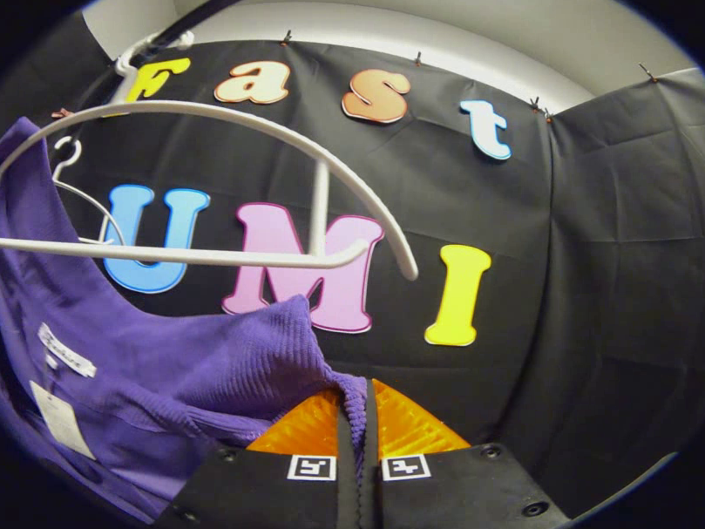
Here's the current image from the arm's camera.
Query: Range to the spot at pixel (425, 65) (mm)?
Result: The spot at pixel (425, 65) lies at roughly 744 millimeters from the camera.
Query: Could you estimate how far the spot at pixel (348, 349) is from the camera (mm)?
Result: The spot at pixel (348, 349) appears at a camera distance of 626 millimeters.
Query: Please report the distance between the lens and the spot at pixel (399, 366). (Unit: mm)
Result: From where the picture was taken, the spot at pixel (399, 366) is about 647 millimeters away.
